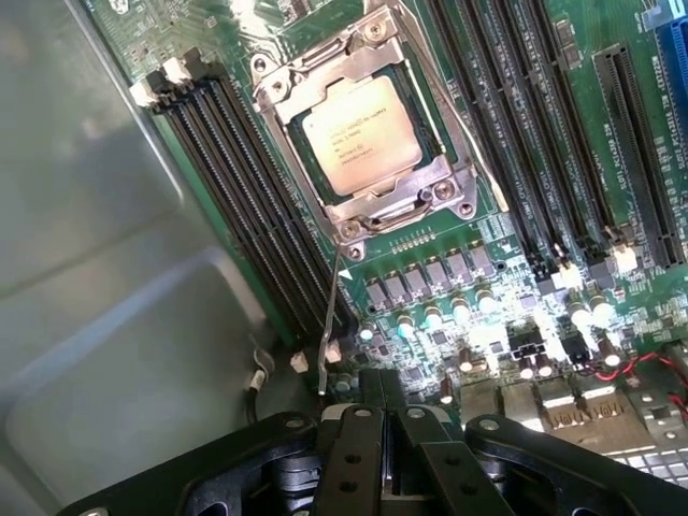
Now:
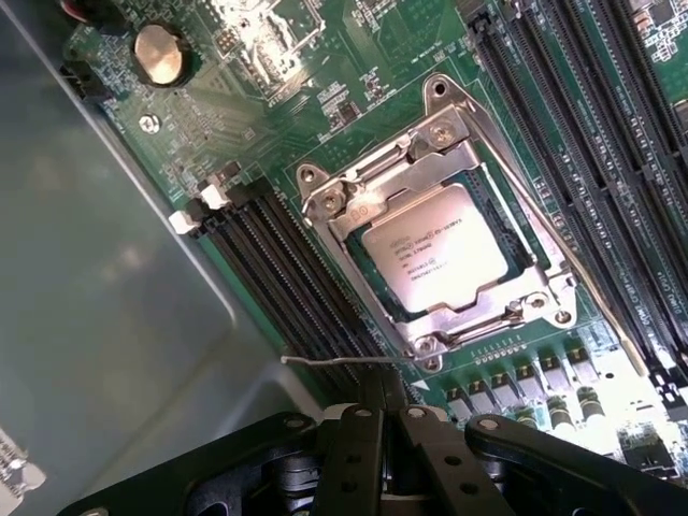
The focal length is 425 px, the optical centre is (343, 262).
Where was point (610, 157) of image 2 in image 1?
[507, 66]
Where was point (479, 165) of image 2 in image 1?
[404, 60]
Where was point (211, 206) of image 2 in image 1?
[170, 79]
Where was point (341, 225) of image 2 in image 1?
[285, 109]
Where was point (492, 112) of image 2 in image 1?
[418, 18]
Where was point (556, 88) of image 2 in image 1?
[468, 0]
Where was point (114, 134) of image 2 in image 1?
[83, 11]
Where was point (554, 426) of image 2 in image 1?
[455, 314]
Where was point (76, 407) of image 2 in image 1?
[29, 213]
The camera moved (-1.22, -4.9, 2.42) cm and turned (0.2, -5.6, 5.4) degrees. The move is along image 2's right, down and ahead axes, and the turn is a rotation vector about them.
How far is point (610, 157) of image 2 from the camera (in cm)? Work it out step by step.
Match in image 1: (507, 66)
Lens distortion: small
Corrected for the turn = (507, 66) rotated by (-0.2, 5.6, -5.4) degrees = (536, 42)
Shift in y = 42 − 157 = -115 px
Pixels from centre = 42 − 262 = -220 px
Depth = (focal length × move down − pixels from centre × move ahead) / shift = (425 × (-4.9) − (-220) × 2.42) / (-115) = (-2082.5 − (-532.4)) / (-115) = -1550.1 / (-115) = 13.5 cm
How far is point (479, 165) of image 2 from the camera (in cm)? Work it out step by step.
Match in image 1: (404, 60)
Lens distortion: small
Corrected for the turn = (404, 60) rotated by (-0.2, 5.6, -5.4) degrees = (427, 52)
Shift in y = 52 − 165 = -113 px
Pixels from centre = 52 − 262 = -210 px
Depth = (focal length × move down − pixels from centre × move ahead) / shift = (425 × (-4.9) − (-210) × 2.42) / (-113) = (-2082.5 − (-508.2)) / (-113) = -1574.3 / (-113) = 13.9 cm
